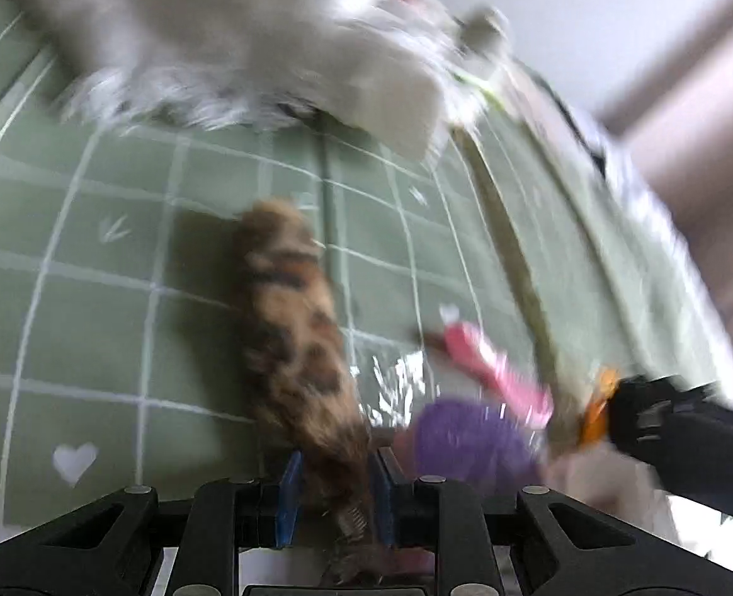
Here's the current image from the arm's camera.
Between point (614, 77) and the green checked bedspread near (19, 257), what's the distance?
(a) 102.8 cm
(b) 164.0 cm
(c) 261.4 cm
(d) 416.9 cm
b
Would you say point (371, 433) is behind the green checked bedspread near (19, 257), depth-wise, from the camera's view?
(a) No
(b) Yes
b
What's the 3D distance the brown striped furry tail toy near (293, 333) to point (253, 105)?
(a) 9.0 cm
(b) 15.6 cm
b
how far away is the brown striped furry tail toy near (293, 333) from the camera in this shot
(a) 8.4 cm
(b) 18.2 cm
b
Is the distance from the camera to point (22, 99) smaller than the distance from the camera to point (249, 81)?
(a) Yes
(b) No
a
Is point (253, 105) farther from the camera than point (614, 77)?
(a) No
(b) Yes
a
